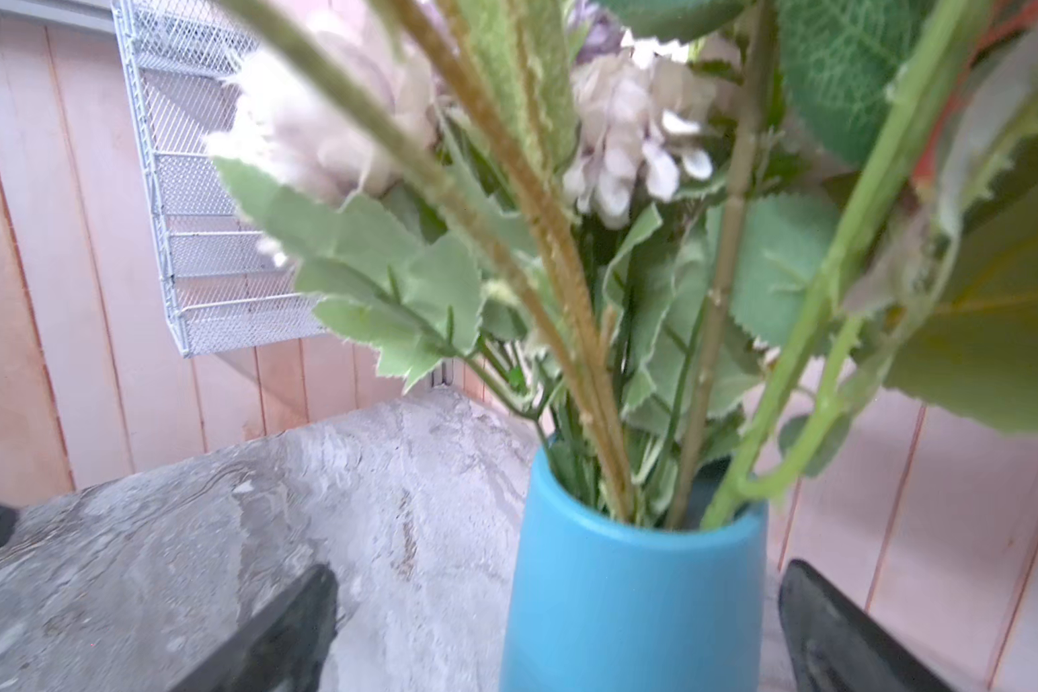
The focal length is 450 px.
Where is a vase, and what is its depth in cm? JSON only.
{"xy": [631, 632], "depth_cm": 11.2}
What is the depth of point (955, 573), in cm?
33.5
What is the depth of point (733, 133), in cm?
9.5
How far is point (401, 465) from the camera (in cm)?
52.0
